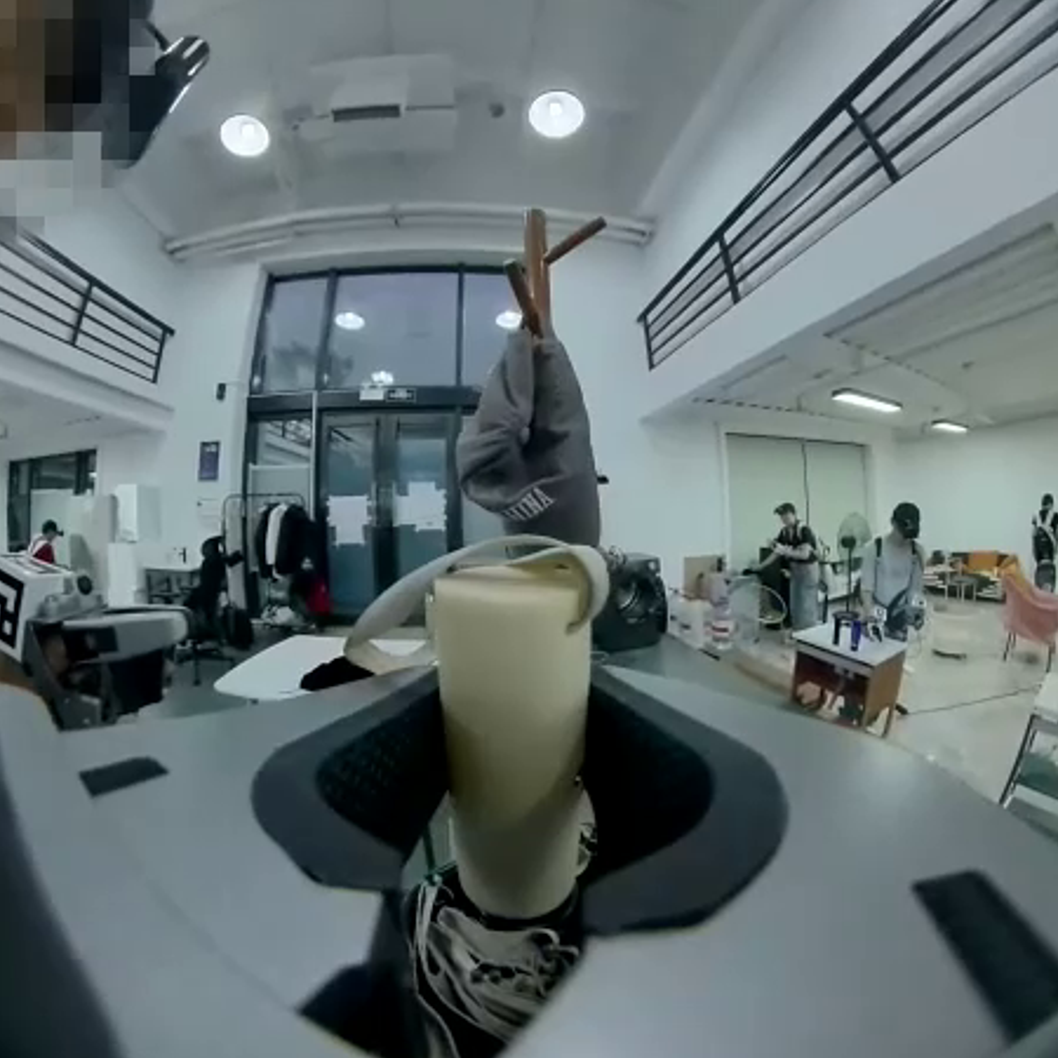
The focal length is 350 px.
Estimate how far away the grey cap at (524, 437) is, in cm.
34.2
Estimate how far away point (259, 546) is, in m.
2.93
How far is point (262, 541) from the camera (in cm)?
293.7
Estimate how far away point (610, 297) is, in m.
3.78
